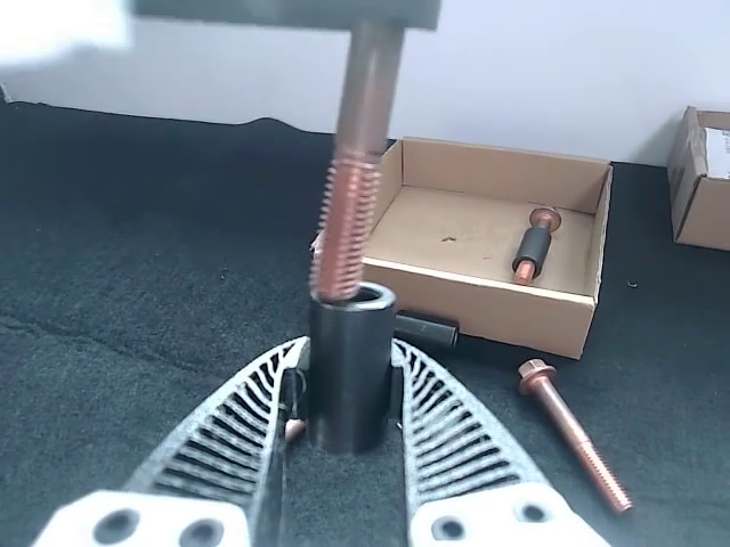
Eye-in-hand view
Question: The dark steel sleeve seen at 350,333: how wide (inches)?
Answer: ~0.7 inches

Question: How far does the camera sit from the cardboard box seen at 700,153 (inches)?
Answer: ~14.3 inches

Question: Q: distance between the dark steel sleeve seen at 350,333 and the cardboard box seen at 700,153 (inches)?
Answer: ~14.2 inches

